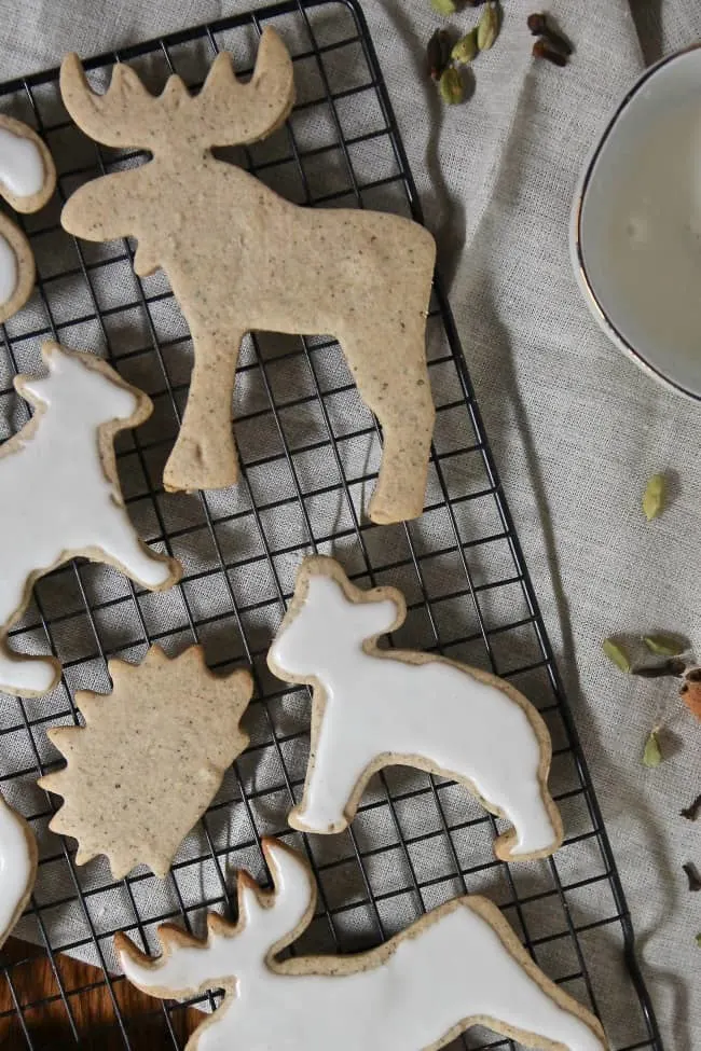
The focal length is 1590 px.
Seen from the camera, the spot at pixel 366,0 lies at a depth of 409 mm.
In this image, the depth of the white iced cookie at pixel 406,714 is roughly 400 mm.
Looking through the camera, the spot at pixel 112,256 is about 409 mm away.
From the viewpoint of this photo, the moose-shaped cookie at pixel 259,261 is 390 mm away.
